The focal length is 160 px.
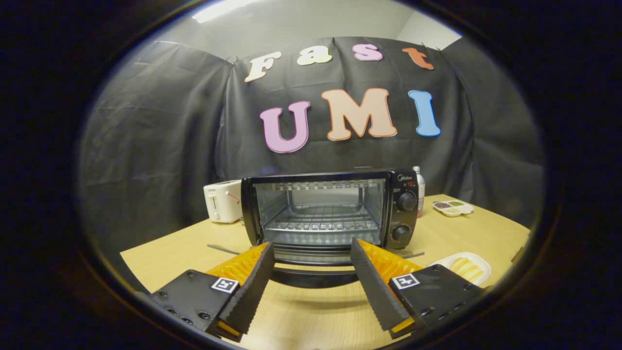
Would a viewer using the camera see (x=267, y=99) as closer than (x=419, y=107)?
No

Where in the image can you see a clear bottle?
[421,187]

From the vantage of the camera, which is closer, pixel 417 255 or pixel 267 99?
pixel 417 255

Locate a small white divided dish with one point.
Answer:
[453,208]

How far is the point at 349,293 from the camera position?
18.4 cm

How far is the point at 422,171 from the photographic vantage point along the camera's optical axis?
2.253 feet

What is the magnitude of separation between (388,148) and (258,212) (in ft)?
2.234

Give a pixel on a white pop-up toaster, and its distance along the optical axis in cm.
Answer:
(222, 201), 47.7 cm

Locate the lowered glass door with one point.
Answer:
(311, 272)

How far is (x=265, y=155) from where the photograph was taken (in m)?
0.844

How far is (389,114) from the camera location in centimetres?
67.6

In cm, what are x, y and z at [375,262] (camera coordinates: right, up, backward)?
(4.5, -6.9, -9.8)

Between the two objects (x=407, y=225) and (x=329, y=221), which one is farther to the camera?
(x=329, y=221)

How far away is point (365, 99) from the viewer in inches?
27.08

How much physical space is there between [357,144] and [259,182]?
592 mm

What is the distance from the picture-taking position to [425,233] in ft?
1.147

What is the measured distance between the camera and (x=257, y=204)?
284mm

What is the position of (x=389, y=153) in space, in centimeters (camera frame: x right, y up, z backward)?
(36.8, 15.7, -71.1)

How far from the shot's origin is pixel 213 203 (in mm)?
476

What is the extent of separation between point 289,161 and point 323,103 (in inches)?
15.58

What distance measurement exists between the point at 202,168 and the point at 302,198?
2.289 feet

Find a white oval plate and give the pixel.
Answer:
[467, 267]

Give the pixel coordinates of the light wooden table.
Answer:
[160,257]
